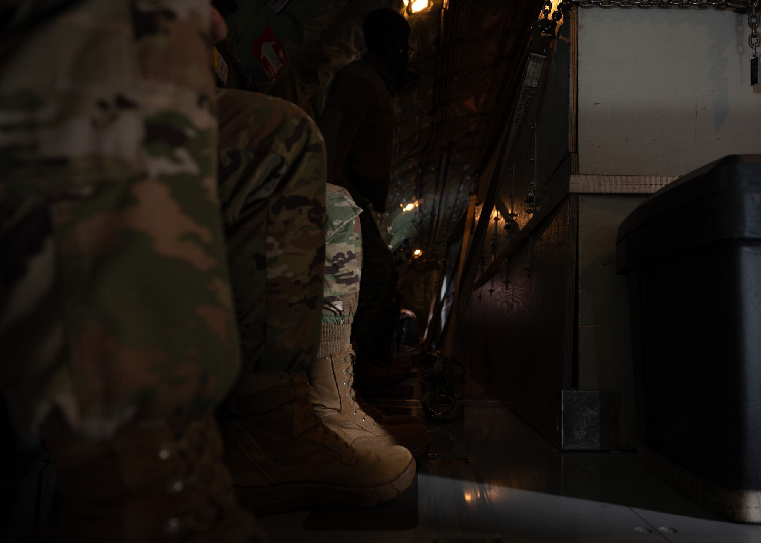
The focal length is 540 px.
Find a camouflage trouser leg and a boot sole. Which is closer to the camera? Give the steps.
Camouflage trouser leg: pixel (272, 227), depth ≈ 80.4 cm
Boot sole: pixel (320, 495), depth ≈ 90.7 cm
Depths: 80.4 < 90.7
Closer: camouflage trouser leg
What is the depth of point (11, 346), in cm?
45.0
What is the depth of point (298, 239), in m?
0.808
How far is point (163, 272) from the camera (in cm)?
47.0
